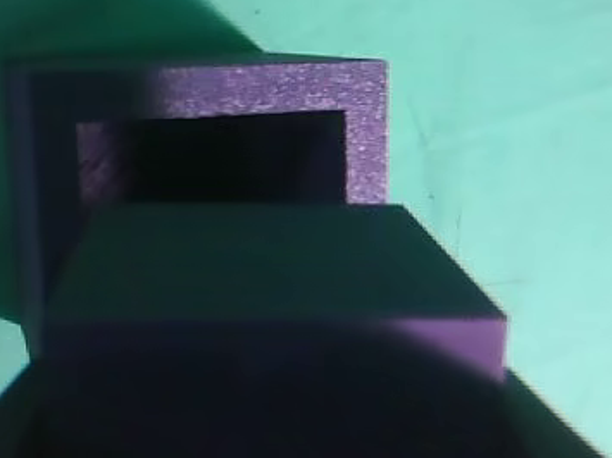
Question: When you look at this picture and think about how far things are from the camera, which would you say is nearer, the cube groove at <359, 140> or the cube block at <269, 372>?
Answer: The cube block

Question: When you look at this picture and think about how far things are from the camera, which would you say is nearer, the point at <97, 443> or the point at <193, 104>?
Answer: The point at <97, 443>

Question: When you look at this picture and think about how far things are from the camera, which would you say is nearer, the point at <176, 71> or the point at <271, 338>?
Answer: The point at <271, 338>

Question: What's the camera's distance to the point at <295, 286>?
Answer: Around 115 millimetres

Question: What's the camera's distance to the point at <247, 450>?
Answer: Around 106 millimetres

Question: depth of the point at <387, 403>
Answer: Around 106 millimetres

